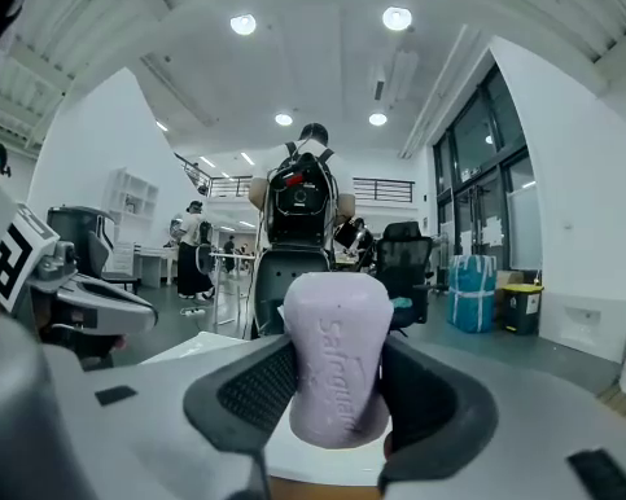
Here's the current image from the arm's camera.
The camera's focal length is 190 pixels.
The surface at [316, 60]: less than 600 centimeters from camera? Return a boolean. True
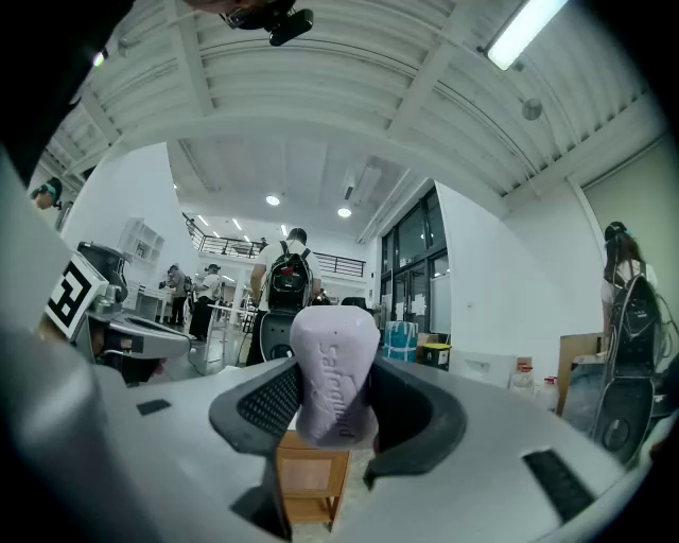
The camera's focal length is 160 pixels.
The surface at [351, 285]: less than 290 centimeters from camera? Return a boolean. False
